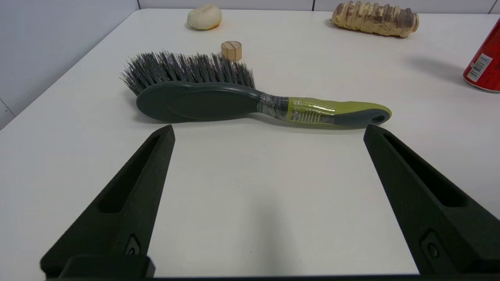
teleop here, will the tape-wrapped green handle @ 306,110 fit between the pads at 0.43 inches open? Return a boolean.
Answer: false
